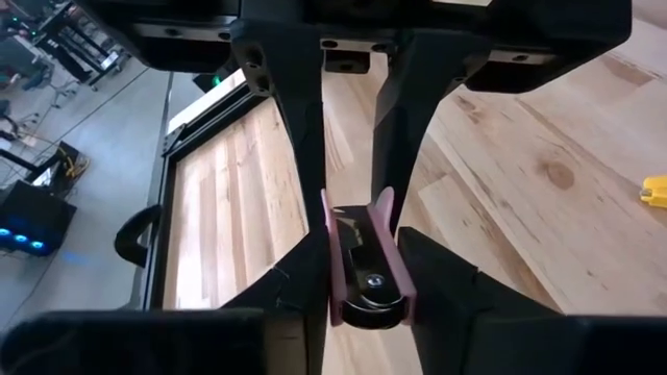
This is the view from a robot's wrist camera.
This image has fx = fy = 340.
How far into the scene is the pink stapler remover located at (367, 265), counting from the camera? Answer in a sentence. In this image, the depth of the pink stapler remover located at (367, 265) is roughly 4 inches.
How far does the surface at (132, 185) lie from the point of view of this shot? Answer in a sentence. Relative to the camera, the surface at (132, 185) sits at a depth of 110 inches.
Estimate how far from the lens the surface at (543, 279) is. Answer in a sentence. Measured from the camera, the surface at (543, 279) is 10 inches away.
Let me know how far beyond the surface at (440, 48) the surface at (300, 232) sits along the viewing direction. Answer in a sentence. The difference in camera distance, the surface at (300, 232) minus the surface at (440, 48), is 11 inches.
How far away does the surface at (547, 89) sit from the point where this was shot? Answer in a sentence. Measured from the camera, the surface at (547, 89) is 13 inches away.
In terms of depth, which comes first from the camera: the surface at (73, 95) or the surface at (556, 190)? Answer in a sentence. Between the surface at (73, 95) and the surface at (556, 190), the one more in the foreground is the surface at (556, 190).
